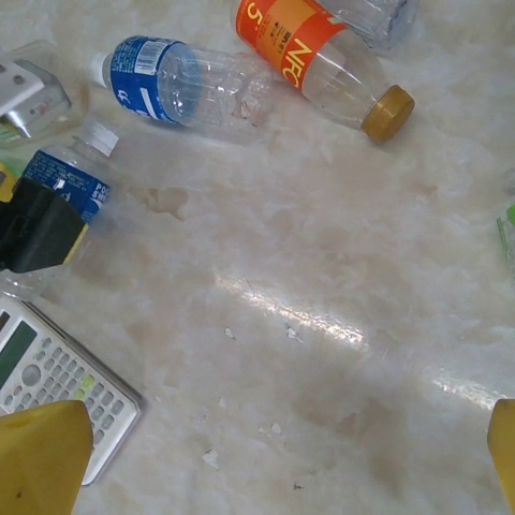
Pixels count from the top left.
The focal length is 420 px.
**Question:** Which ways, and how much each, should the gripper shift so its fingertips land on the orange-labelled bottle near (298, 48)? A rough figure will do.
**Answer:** Approximately 9 millimeters right, 79 millimeters up and 274 millimeters forward.

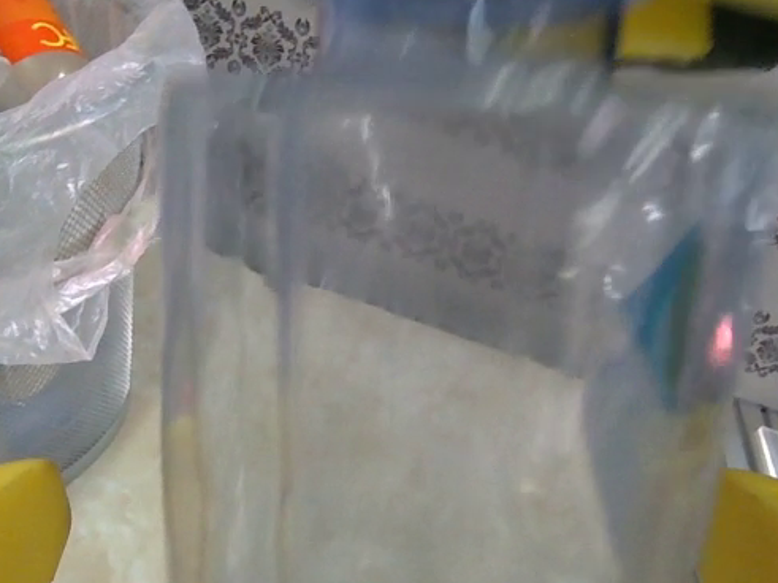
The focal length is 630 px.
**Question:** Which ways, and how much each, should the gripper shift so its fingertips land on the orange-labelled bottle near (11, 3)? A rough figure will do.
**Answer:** Approximately 201 millimeters left, 55 millimeters up and 296 millimeters forward.

